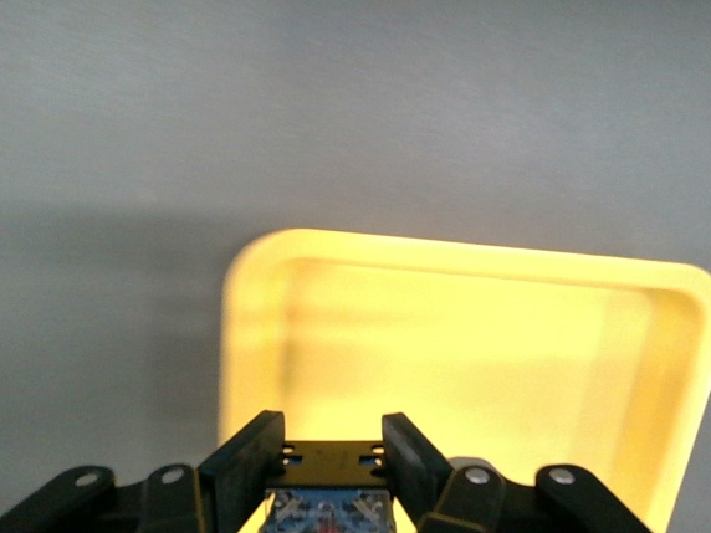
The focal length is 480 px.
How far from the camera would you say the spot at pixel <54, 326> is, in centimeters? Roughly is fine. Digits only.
27

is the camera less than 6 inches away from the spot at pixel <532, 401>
No.

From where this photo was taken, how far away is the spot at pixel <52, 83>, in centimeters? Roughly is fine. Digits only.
24

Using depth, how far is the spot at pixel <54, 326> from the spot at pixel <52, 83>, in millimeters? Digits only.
132

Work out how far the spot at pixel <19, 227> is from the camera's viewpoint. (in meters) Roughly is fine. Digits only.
0.26

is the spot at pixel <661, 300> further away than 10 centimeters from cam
Yes.

